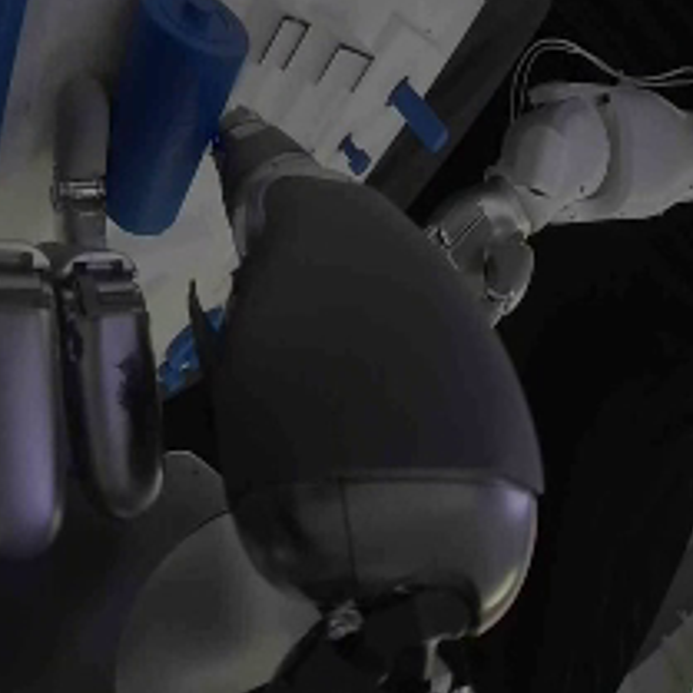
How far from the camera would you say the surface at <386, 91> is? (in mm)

277 mm.

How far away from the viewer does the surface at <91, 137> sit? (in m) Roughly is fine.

0.10 m.

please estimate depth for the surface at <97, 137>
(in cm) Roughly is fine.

10 cm.

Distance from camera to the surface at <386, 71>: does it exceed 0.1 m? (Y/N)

Y.

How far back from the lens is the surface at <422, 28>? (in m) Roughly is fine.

0.27 m.

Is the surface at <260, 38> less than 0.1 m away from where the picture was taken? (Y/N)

N.

